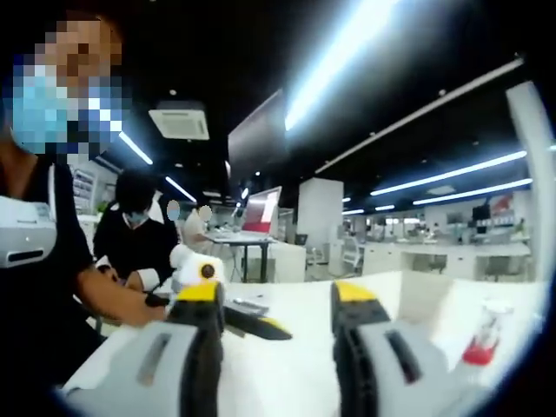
farther from camera (the spot at 234,102 vs the spot at 327,83): the spot at 234,102
depth of the spot at 246,155: 1.0 metres
the spot at 351,195 range from camera: 5.6 metres
the spot at 258,237-to-spot at 237,78 depth gap: 1.0 metres
sensor-to-spot at 247,244 distance: 0.9 metres
distance from the spot at 351,195 to the spot at 247,244: 5.4 metres
